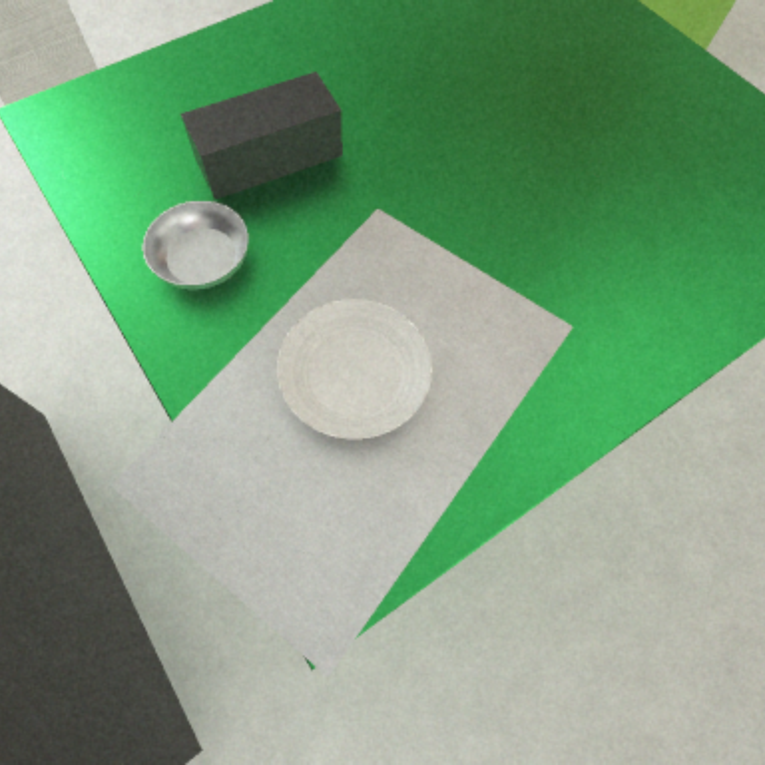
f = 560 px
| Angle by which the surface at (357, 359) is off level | 0° |
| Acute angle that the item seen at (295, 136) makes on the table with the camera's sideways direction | 26° |
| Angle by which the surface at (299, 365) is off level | 29° |
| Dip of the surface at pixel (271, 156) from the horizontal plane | 90° |
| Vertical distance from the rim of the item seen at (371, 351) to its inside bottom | 19 mm |
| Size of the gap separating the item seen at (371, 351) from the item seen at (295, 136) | 216 mm |
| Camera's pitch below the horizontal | 66° |
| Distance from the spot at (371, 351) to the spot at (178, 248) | 272 mm |
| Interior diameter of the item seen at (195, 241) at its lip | 118 mm |
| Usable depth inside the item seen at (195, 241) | 27 mm |
